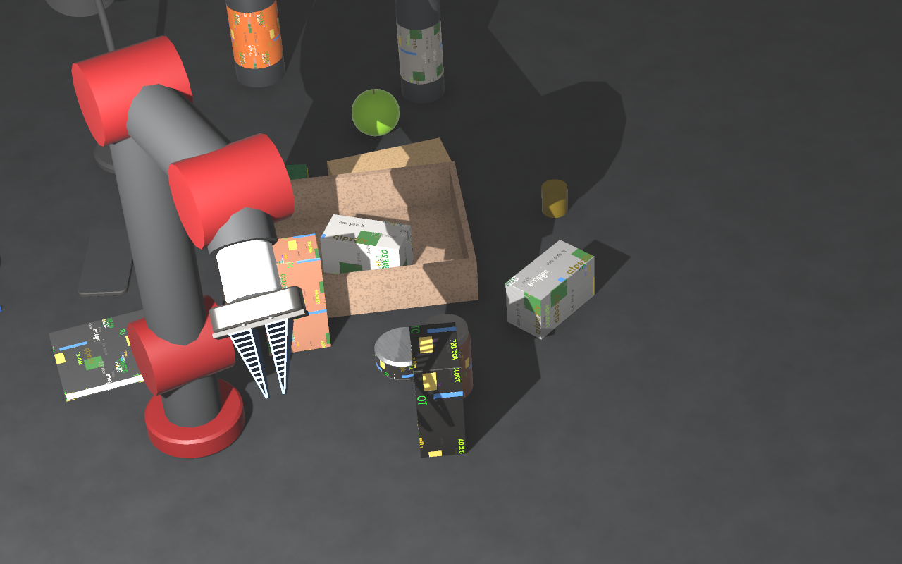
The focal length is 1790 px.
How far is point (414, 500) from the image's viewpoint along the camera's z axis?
7.938 ft

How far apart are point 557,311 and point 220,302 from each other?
522mm

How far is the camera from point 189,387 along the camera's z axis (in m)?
2.452

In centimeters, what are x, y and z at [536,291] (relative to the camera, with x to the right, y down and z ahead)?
(12.5, 1.4, 262.2)

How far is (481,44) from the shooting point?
328.8cm

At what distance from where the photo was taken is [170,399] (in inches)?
97.32

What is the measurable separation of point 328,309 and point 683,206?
0.610 m

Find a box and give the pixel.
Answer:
[550, 289]

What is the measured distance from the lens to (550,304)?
2634 millimetres

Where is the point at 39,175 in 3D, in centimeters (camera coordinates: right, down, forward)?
(-69.6, -18.0, 303.7)

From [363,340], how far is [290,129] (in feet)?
1.896

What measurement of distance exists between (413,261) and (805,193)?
648mm

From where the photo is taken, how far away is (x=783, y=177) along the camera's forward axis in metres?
2.933

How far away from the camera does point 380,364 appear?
2.601 meters

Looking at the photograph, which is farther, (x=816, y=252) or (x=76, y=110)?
(x=76, y=110)

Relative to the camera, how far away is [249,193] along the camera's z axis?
206.2 centimetres

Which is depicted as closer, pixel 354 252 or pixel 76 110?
pixel 354 252

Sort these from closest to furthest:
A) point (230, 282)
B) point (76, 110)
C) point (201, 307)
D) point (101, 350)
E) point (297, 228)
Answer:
point (230, 282)
point (201, 307)
point (101, 350)
point (297, 228)
point (76, 110)
